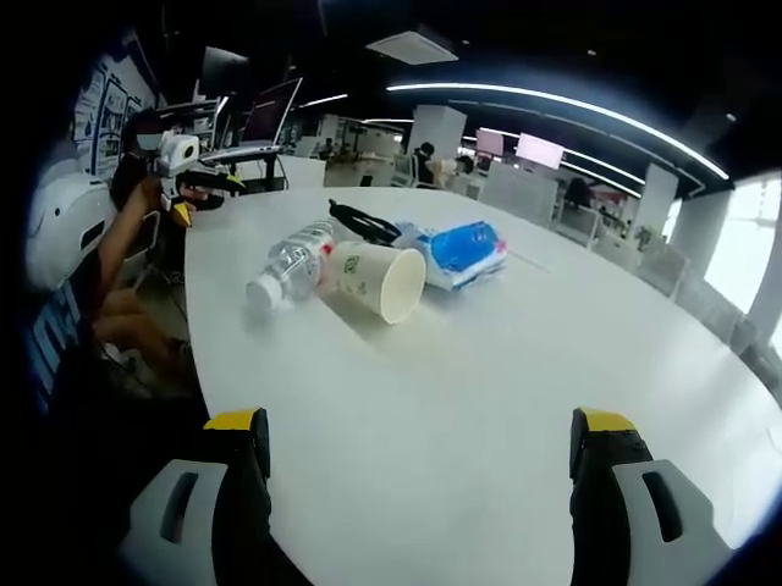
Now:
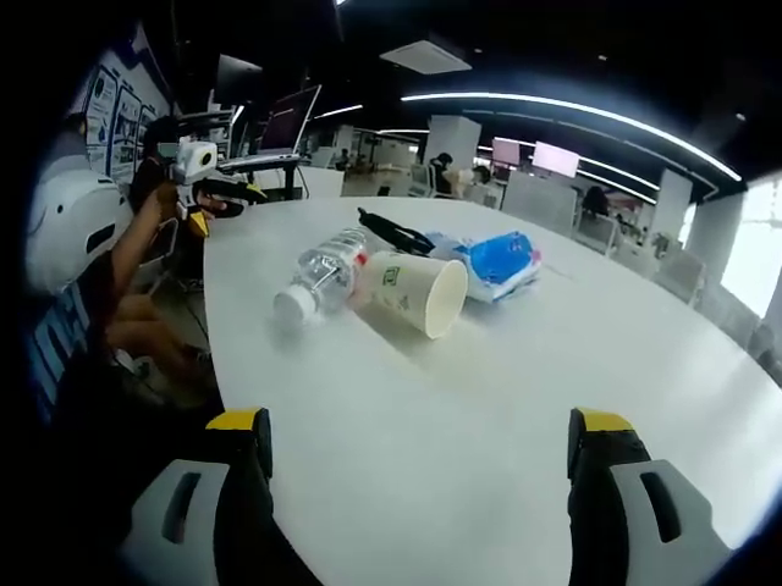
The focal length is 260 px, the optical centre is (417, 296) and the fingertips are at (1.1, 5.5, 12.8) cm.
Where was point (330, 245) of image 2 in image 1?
[299, 237]
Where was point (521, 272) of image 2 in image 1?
[483, 261]
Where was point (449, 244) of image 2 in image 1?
[412, 234]
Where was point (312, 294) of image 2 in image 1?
[280, 283]
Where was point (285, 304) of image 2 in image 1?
[255, 292]
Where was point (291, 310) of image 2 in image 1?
[260, 298]
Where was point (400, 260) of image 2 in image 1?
[361, 249]
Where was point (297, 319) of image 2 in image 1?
[266, 306]
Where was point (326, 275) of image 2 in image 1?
[293, 264]
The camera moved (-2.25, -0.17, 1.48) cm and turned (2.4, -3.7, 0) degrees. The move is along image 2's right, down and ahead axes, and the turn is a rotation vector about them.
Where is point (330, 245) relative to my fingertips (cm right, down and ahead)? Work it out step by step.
Same point in image 1: (299, 237)
Lens distortion: too large to triangulate
Depth by eye ≈ 25.5 cm
Right of the camera ≈ -9.0 cm
Down from the camera ≈ -5.2 cm
From the fingertips = (right, down, depth) − fingertips = (-9.0, -5.2, 25.5) − (1.1, 5.5, 12.8) = (-10.1, -10.7, 12.7) cm
Between the fingers? no
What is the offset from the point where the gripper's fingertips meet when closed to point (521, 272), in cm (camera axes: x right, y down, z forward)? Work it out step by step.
Same point in image 1: (483, 261)
Lens distortion: too large to triangulate
Depth by eye ≈ 30.0 cm
Right of the camera ≈ 12.7 cm
Down from the camera ≈ -2.9 cm
From the fingertips = (right, down, depth) − fingertips = (12.7, -2.9, 30.0) − (1.1, 5.5, 12.8) = (11.6, -8.4, 17.2) cm
Between the fingers? no
